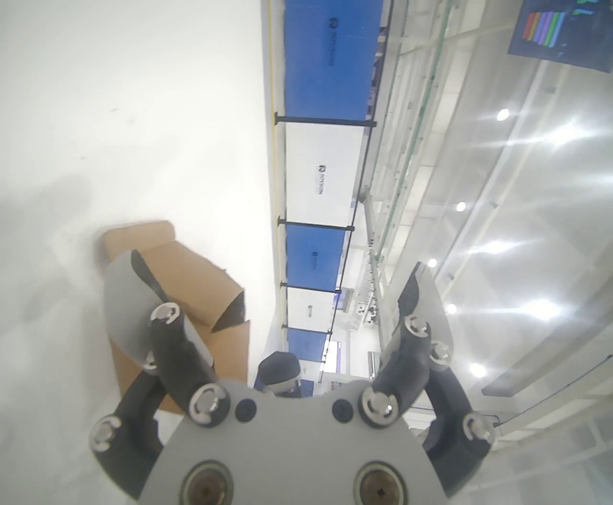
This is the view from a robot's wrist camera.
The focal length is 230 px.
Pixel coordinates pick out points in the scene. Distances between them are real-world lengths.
Q1. How long would a straight line from the spot at pixel 510,219 to the spot at pixel 305,342 be? A rough figure will do.
A1. About 4.7 m.

Q2. The spot at pixel 120,242 and the spot at pixel 299,94: which is further from the camera?
A2. The spot at pixel 299,94.

Q3. From the camera, how far is the spot at pixel 327,224? A rough figure will do.
A3. About 3.6 m.

Q4. So how far away from us is the spot at pixel 442,272 in this picture? A rough figure will do.
A4. About 4.9 m.

Q5. How far do you reckon the spot at pixel 327,224 is from the spot at pixel 299,94? A rough figure will do.
A5. About 1.7 m.

Q6. How far away from the viewer does the spot at pixel 305,342 sit? A rough figure will do.
A6. About 5.4 m.

